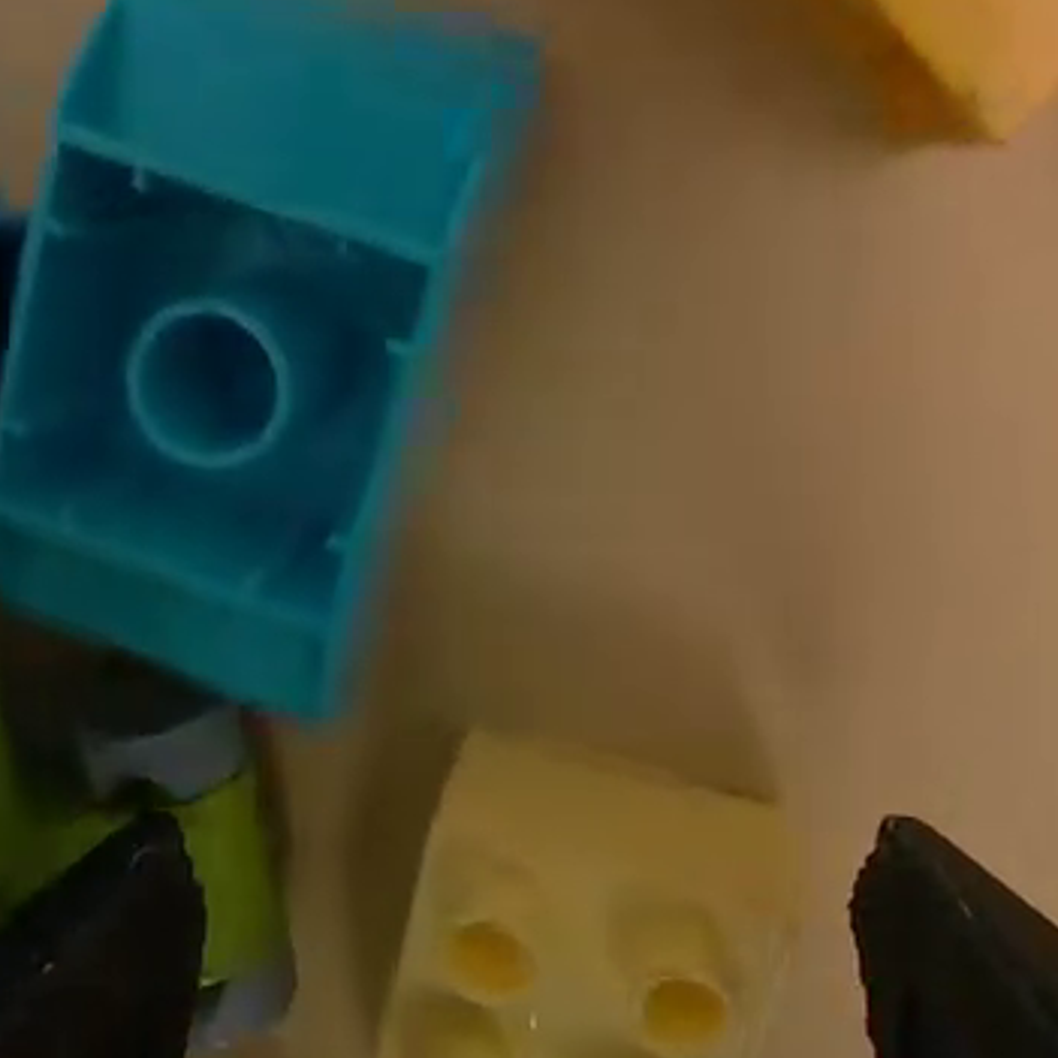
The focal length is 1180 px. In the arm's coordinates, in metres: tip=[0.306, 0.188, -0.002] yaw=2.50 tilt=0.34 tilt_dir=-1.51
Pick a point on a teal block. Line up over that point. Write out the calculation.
Teal block: at (236, 311)
Spot straight below the gripper: (532, 862)
Gap right in the image ~ -0.022 m
Gap up in the image ~ 0.046 m
Image right, in the arm's axes = (cos(yaw), sin(yaw)) = (cos(2.50), sin(2.50)) = (-0.801, 0.598)
Image up, in the arm's axes = (-sin(yaw), cos(yaw)) = (-0.598, -0.801)
Move = gap right * image right + gap up * image up = -0.022 * (-0.801, 0.598) + 0.046 * (-0.598, -0.801) = (-0.010, -0.050) m
Goal = tip + move = (0.306, 0.188) + (-0.010, -0.050) = (0.296, 0.138) m
Distance to move = sqrt((-0.010)**2 + (-0.050)**2) = 0.051 m
Lined up to begin with (within 0.02 m)? 0.051 >= 0.02, so no
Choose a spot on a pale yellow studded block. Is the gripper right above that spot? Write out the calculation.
Pale yellow studded block: at (568, 975)
Spot straight below the gripper: (532, 862)
Gap right in the image ~ 0.003 m
Gap up in the image ~ -0.010 m
Image right, in the arm's axes = (cos(yaw), sin(yaw)) = (cos(2.50), sin(2.50)) = (-0.801, 0.598)
Image up, in the arm's axes = (-sin(yaw), cos(yaw)) = (-0.598, -0.801)
Move = gap right * image right + gap up * image up = 0.003 * (-0.801, 0.598) + (-0.010) * (-0.598, -0.801) = (0.004, 0.010) m
Goal = tip + move = (0.306, 0.188) + (0.004, 0.010) = (0.310, 0.198) m
Distance to move = sqrt(0.004**2 + 0.010**2) = 0.011 m
Lined up (within 0.02 m)? 0.011 < 0.02, so yes
